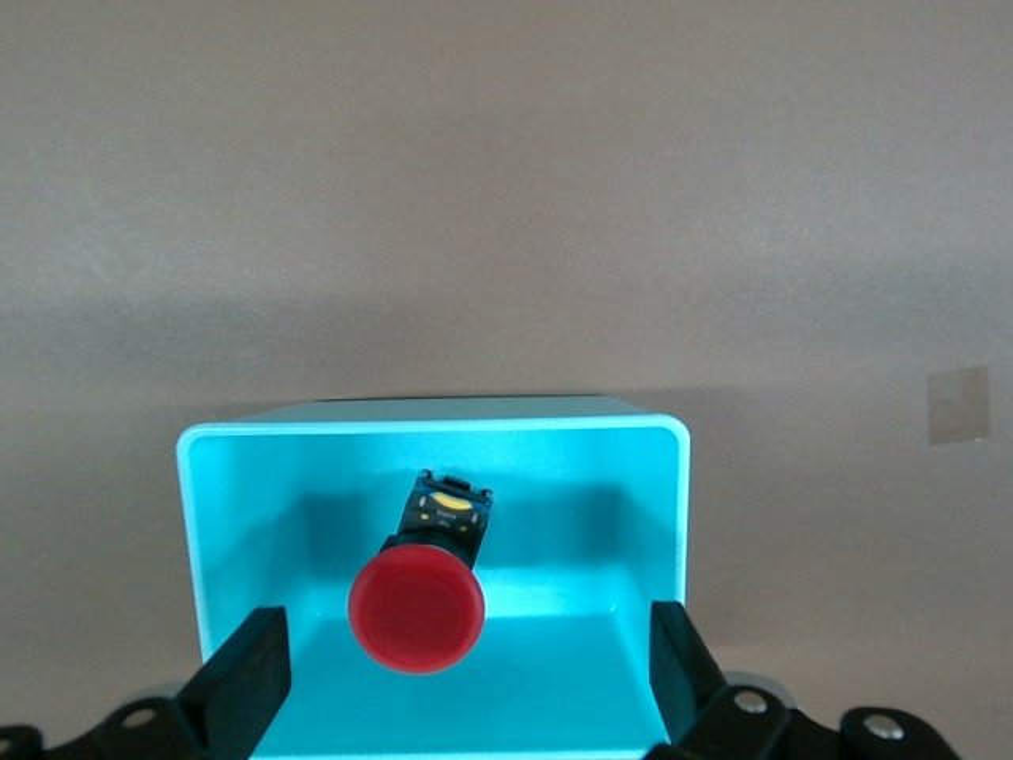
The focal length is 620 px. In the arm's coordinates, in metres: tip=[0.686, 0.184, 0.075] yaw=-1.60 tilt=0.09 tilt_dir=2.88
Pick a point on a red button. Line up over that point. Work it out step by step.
Red button: at (415, 608)
Spot straight below the gripper: (474, 607)
Gap right in the image ≈ -0.017 m
Gap up in the image ≈ 0.000 m
Image right, in the arm's axes = (cos(yaw), sin(yaw)) = (cos(-1.60), sin(-1.60)) = (-0.029, -1.000)
Image up, in the arm's axes = (-sin(yaw), cos(yaw)) = (1.000, -0.029)
Move = gap right × image right + gap up × image up = -0.017 × (-0.029, -1.000) + 0.000 × (1.000, -0.029) = (0.000, 0.017) m
Goal = tip + move = (0.686, 0.184) + (0.000, 0.017) = (0.686, 0.201) m
Length of the move = √(0.000² + 0.017²) = 0.017 m
Lined up before moving (within 0.02 m)? 0.017 < 0.02, so yes
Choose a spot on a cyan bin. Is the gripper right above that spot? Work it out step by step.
Cyan bin: at (434, 425)
Spot straight below the gripper: (474, 607)
Gap right in the image ≈ -0.011 m
Gap up in the image ≈ 0.049 m
Image right, in the arm's axes = (cos(yaw), sin(yaw)) = (cos(-1.60), sin(-1.60)) = (-0.029, -1.000)
Image up, in the arm's axes = (-sin(yaw), cos(yaw)) = (1.000, -0.029)
Move = gap right × image right + gap up × image up = -0.011 × (-0.029, -1.000) + 0.049 × (1.000, -0.029) = (0.049, 0.010) m
Goal = tip + move = (0.686, 0.184) + (0.049, 0.010) = (0.735, 0.194) m
Length of the move = √(0.049² + 0.010²) = 0.050 m
Lined up (within 0.02 m)? 0.050 ≥ 0.02, so no
